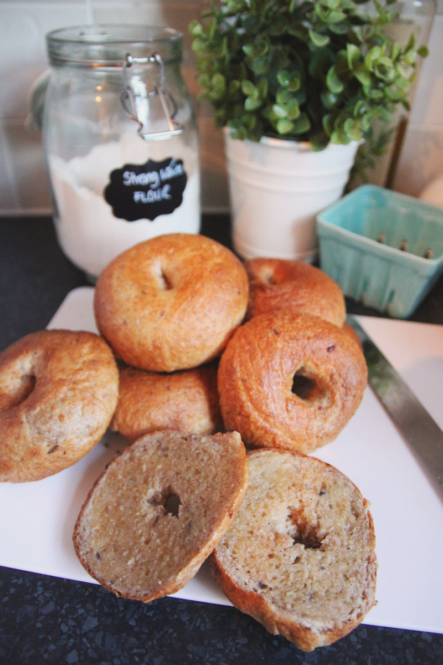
Given the clip-top jar lid and the white metal plant pot, the farther one from the lens is the white metal plant pot.
Of the jar wire clasp and the bagel at (x=300, y=551), the one nearer the lens is the bagel.
The depth of the glass storage jar is 19.1 inches.
The whole bagel at (x=171, y=301) sits 15.8 inches from the camera.
Comparing how far pixel (x=27, y=348) and pixel (x=64, y=567) are from the camera, the nearer is pixel (x=64, y=567).
Relative to the camera, pixel (x=168, y=315) sits at a depth of 15.7 inches.
Along the camera's viewing axis, pixel (x=228, y=393) is 15.6 inches out.
